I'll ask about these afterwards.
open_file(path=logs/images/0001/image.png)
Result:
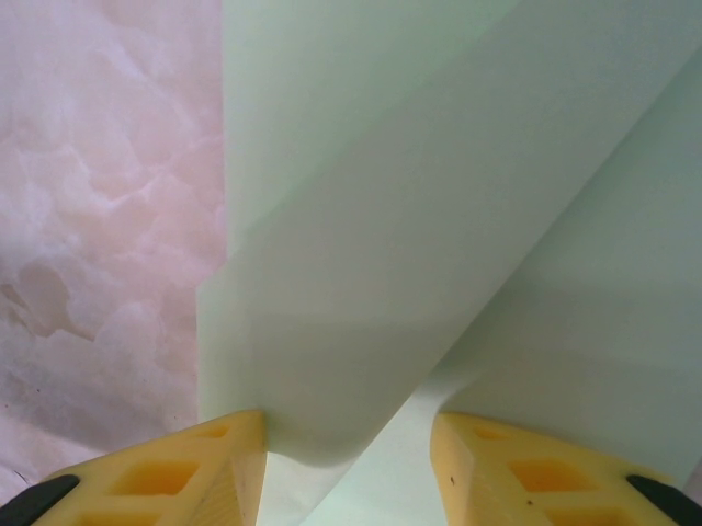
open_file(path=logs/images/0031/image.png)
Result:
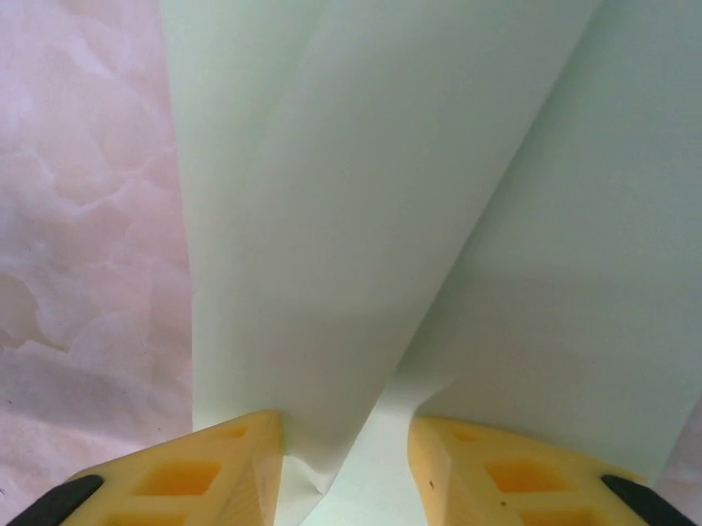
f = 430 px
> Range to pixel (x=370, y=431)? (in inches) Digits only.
3.6
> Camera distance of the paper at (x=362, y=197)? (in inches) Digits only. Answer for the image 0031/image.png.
2.8
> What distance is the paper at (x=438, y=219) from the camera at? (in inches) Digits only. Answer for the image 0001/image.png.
2.9
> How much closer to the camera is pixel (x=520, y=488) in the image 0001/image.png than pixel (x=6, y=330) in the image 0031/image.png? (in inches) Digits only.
2.9
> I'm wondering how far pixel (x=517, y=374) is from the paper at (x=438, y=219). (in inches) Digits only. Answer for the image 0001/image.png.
1.3
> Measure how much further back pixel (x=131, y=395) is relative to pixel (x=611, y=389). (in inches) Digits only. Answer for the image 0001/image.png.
2.6
